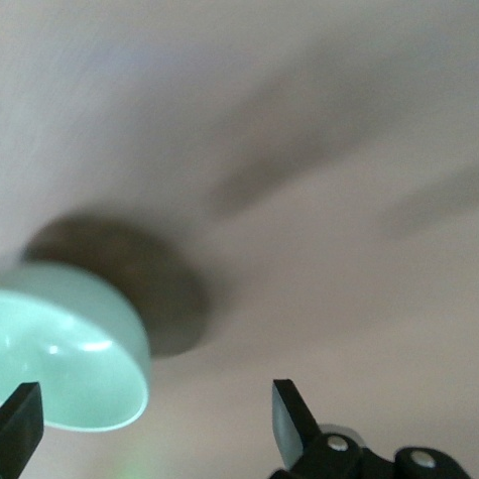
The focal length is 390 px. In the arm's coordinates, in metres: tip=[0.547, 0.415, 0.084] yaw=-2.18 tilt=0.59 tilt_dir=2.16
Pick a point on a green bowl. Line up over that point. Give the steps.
Green bowl: pixel (48, 323)
Where the gripper would land: (198, 258)
Gap right in the picture ≈ -0.107 m
Gap up in the picture ≈ -0.070 m
Picture right, in the arm's axes = (cos(yaw), sin(yaw)) = (cos(-2.18), sin(-2.18)) = (-0.572, -0.820)
Picture up, in the arm's axes = (-sin(yaw), cos(yaw)) = (0.820, -0.572)
Move = gap right × picture right + gap up × picture up = -0.107 × (-0.572, -0.820) + (-0.070) × (0.820, -0.572) = (0.004, 0.128) m
New position = tip + move = (0.547, 0.415) + (0.004, 0.128) = (0.551, 0.543) m
Distance to move = √(0.004² + 0.128²) = 0.128 m
Lined up before moving (within 0.02 m)? 0.128 ≥ 0.02, so no
